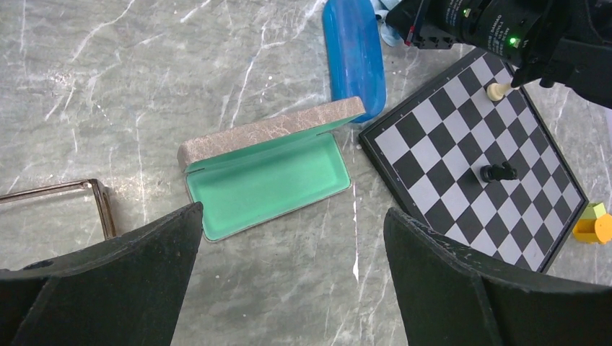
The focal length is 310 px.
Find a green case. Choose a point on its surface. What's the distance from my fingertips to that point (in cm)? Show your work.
Where the fingertips would meet: pixel (292, 211), depth ≈ 14.9 cm
Green case: pixel (264, 167), depth ≈ 31.8 cm
Forward = object depth - fingertip depth = 31.8 - 14.9 = 16.9 cm
Right of the fingertips ≈ -3.5 cm
Down from the fingertips ≈ -2.5 cm
Distance = √(forward² + right² + down²) = √(16.9² + (-3.5)² + (-2.5)²) = 17.4 cm
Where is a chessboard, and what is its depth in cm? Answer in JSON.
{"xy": [451, 132], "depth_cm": 40.3}
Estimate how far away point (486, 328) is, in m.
0.065
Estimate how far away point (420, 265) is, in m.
0.103
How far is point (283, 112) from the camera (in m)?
0.336
